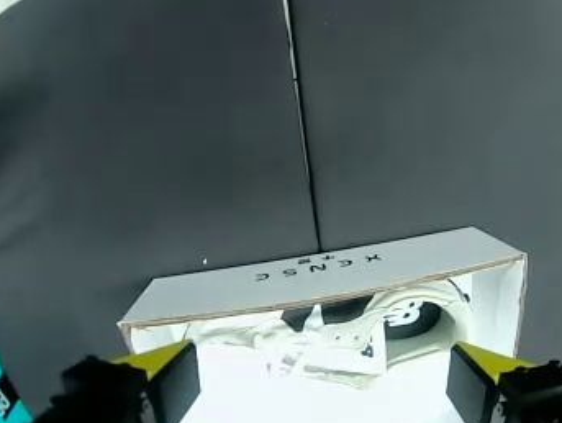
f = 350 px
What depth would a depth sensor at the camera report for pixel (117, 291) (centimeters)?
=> around 37.4 cm
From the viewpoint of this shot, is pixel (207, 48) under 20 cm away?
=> no
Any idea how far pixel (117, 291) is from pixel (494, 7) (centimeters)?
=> around 56.5 cm
